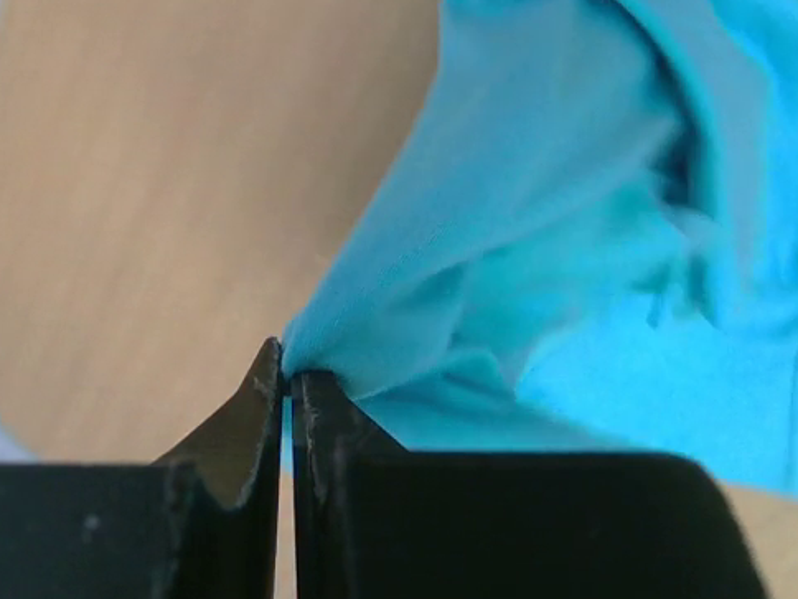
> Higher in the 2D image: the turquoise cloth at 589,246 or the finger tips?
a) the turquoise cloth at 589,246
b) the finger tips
a) the turquoise cloth at 589,246
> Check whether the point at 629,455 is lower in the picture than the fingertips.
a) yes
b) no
a) yes
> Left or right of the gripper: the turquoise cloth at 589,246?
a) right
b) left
a) right
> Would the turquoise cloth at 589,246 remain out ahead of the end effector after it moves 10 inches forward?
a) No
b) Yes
a) No
